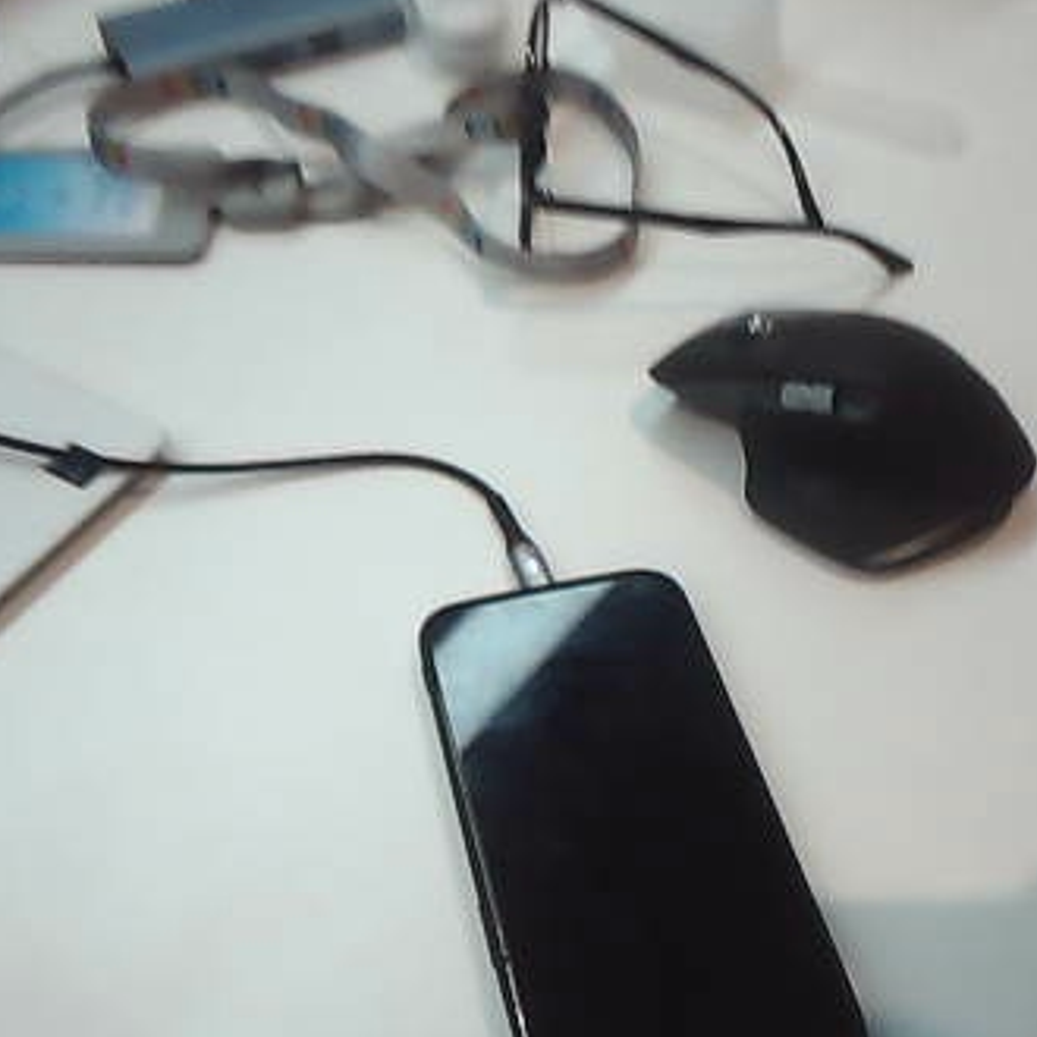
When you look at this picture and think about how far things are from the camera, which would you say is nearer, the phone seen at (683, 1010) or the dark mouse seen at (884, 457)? the phone
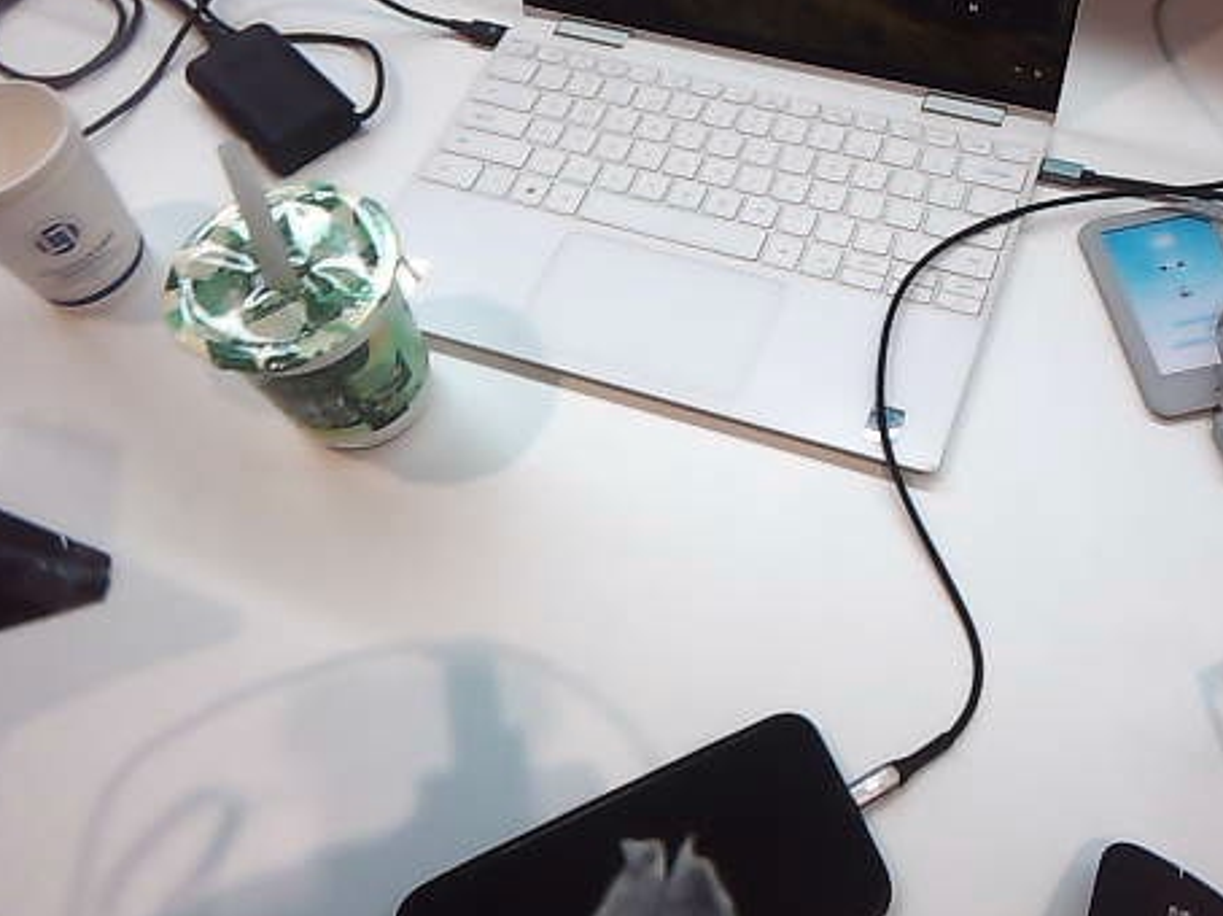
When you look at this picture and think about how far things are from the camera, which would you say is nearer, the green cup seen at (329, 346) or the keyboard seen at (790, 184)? the green cup
